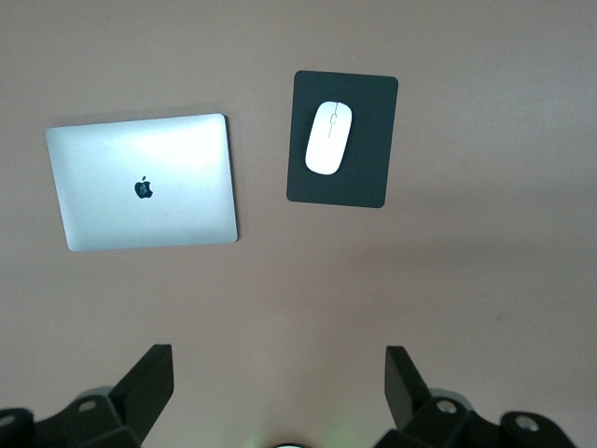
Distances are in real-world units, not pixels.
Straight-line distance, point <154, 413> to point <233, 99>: 53cm.
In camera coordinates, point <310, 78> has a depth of 57cm.
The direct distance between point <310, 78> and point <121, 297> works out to 51cm.
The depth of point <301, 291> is 64cm.
